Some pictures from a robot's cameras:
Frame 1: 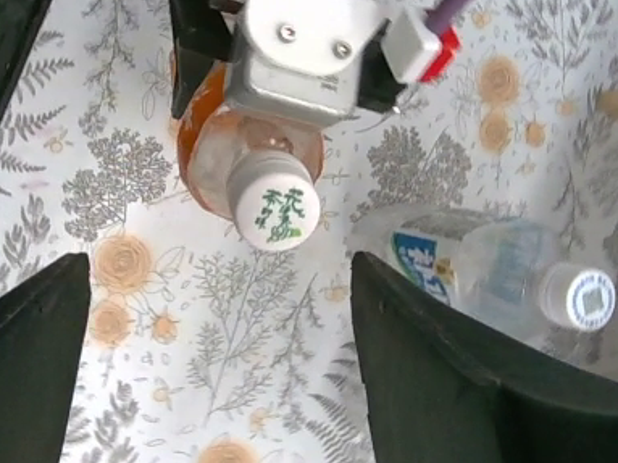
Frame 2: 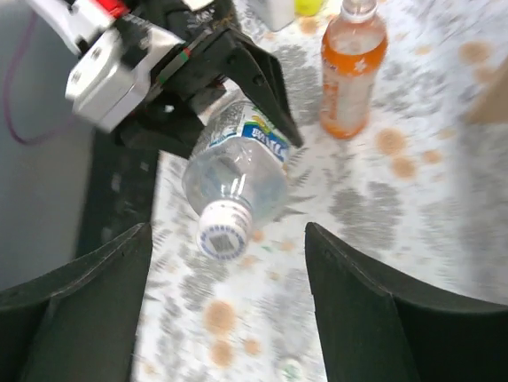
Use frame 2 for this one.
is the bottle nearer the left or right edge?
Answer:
right
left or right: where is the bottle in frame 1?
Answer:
right
